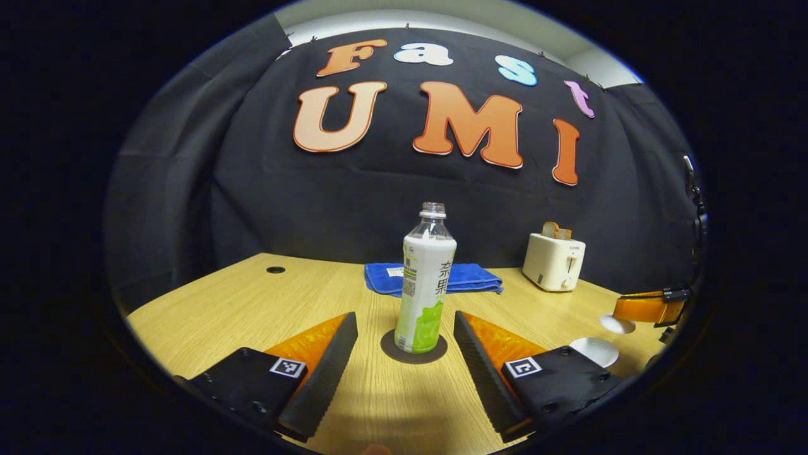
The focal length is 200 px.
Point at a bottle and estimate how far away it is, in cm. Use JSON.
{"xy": [430, 245], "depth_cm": 19.4}
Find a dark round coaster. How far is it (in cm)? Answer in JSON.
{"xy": [396, 354], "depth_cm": 21.2}
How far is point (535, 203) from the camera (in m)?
0.61
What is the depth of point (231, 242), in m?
0.54
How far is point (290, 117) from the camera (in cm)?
53.1
